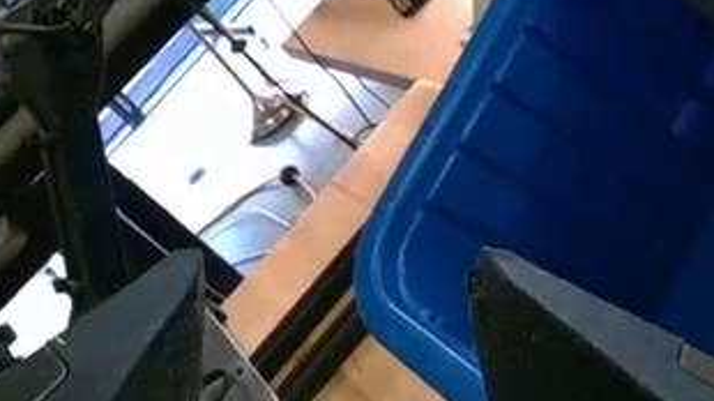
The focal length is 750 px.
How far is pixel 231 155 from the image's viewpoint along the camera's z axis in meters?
2.686

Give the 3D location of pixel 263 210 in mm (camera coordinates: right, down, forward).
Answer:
(-297, 31, 2324)

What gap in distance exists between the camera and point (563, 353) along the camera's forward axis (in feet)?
0.271

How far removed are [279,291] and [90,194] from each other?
0.212 meters

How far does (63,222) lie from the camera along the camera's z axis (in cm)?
53.6

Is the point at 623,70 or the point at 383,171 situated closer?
the point at 623,70

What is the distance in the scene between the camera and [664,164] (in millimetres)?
424

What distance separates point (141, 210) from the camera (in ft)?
4.308

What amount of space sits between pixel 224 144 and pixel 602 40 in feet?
8.103

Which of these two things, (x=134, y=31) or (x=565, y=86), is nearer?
(x=565, y=86)

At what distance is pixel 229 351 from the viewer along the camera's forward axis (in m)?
0.661

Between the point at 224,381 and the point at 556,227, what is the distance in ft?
1.162

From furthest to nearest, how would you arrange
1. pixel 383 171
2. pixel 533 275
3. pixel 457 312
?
pixel 383 171 → pixel 457 312 → pixel 533 275

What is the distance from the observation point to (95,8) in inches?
20.63

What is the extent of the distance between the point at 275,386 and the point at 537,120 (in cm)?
35.0

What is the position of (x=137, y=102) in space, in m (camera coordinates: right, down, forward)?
(-1.029, -0.456, 3.375)

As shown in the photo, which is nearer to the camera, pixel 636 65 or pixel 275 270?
pixel 636 65

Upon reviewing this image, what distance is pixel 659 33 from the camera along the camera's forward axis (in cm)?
39.5

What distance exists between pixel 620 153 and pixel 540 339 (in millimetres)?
339

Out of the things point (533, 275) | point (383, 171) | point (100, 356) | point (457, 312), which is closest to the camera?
point (100, 356)

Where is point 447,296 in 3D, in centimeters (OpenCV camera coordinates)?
(4.1, 4.4, 36.0)

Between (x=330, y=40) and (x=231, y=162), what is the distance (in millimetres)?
1724

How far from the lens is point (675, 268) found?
45.1cm
